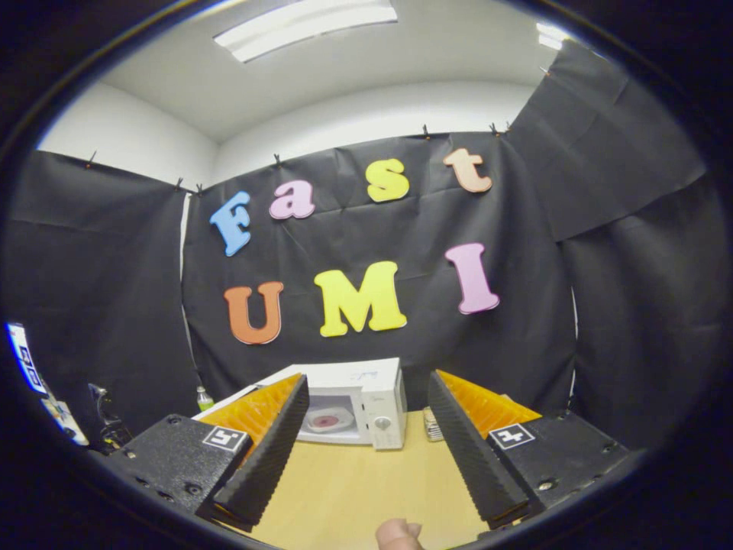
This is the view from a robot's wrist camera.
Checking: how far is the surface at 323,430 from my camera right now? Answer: Its depth is about 0.598 m.
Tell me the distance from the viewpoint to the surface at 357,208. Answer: Looks like 1.017 m.
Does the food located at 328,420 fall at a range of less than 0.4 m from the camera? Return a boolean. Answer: false
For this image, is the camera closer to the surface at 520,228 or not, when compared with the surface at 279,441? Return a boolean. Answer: false
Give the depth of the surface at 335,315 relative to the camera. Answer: The camera is 0.934 m from the surface at 335,315.
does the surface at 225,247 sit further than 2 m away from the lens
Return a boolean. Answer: false
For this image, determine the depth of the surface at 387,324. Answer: It's about 0.900 m away.
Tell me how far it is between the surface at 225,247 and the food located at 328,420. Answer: Approximately 0.917 m.
